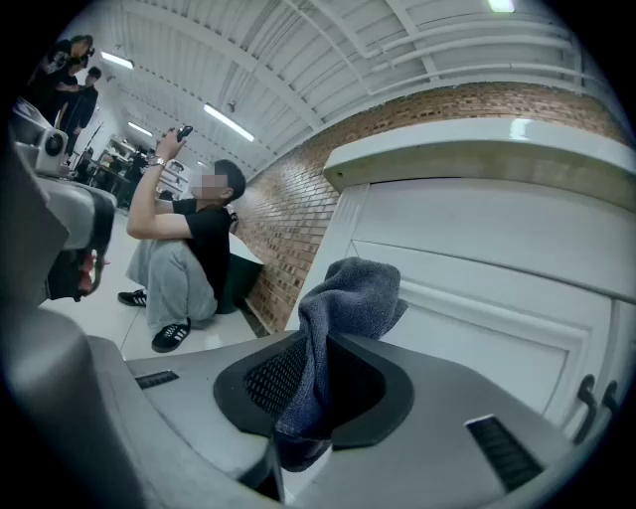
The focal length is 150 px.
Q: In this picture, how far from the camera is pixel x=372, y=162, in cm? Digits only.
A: 17
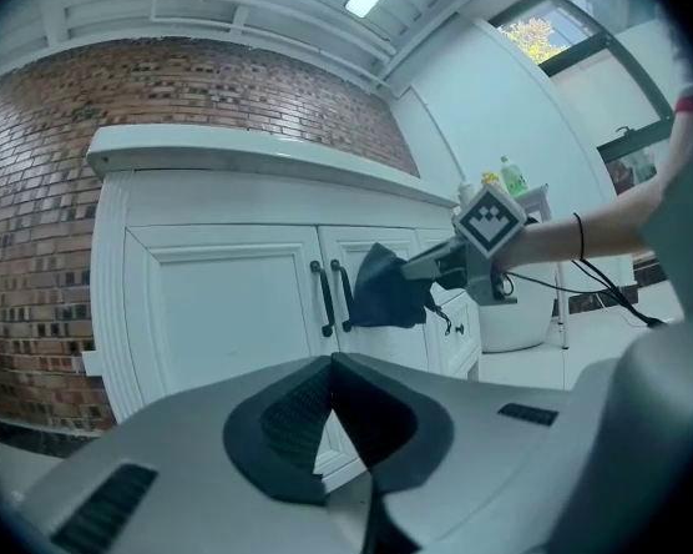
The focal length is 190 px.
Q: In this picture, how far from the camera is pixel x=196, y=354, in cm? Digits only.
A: 19
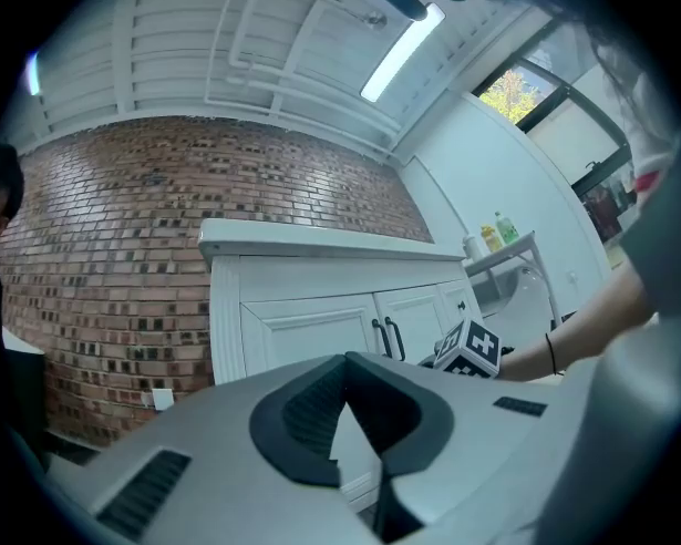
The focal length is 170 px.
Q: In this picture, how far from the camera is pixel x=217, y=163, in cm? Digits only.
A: 87
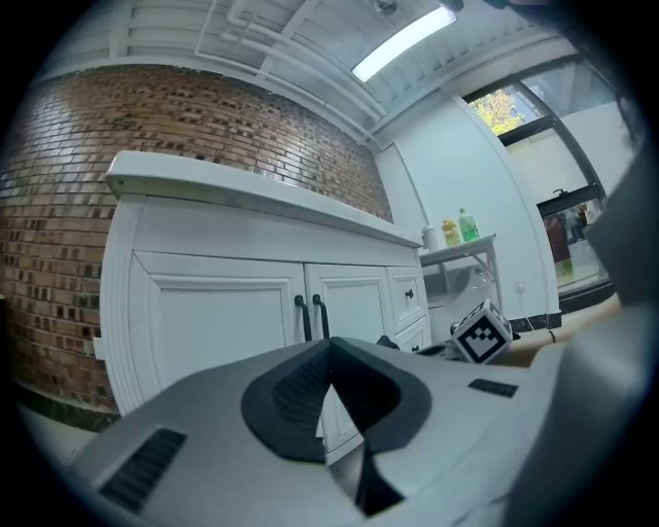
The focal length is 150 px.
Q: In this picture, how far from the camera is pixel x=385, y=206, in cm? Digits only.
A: 180
